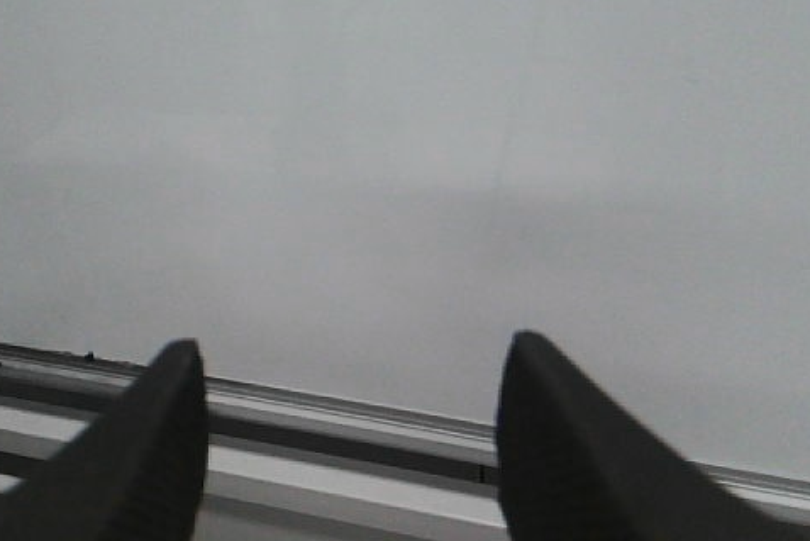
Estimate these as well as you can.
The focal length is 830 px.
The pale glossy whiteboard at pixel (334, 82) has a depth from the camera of 267 millimeters.
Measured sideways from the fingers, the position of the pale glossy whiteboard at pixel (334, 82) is 7 millimeters left.
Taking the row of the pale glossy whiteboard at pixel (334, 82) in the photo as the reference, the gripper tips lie below it.
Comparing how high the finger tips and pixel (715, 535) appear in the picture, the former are higher.
